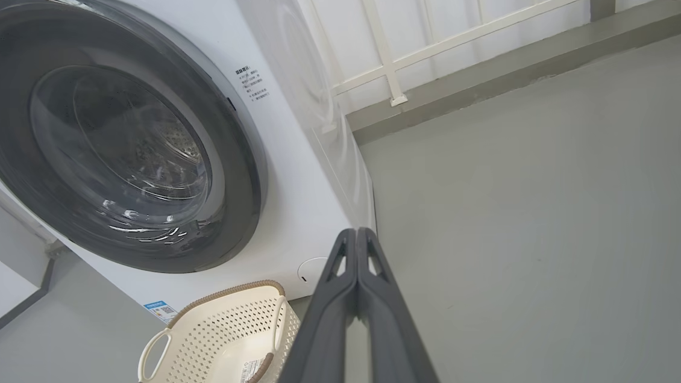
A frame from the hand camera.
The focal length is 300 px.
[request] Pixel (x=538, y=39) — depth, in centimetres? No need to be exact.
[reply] Somewhere near 98 centimetres.
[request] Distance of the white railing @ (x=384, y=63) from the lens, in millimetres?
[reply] The depth is 972 millimetres.
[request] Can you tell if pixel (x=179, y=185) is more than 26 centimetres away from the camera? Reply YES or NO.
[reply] YES
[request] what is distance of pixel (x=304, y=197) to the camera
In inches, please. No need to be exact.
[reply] 19 inches or so.
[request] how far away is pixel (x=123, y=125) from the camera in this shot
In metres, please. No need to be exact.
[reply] It's roughly 0.46 metres from the lens.
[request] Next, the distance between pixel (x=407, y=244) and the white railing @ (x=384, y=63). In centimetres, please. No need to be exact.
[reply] roughly 63 centimetres
